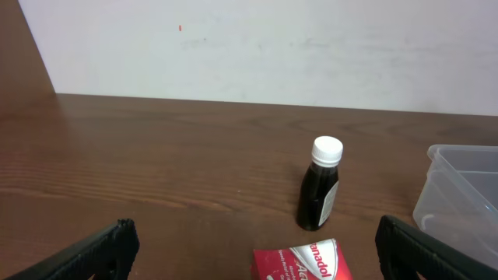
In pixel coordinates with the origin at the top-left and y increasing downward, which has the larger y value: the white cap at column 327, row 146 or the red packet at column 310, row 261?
the red packet
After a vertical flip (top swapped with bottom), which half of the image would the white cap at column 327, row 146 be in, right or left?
right
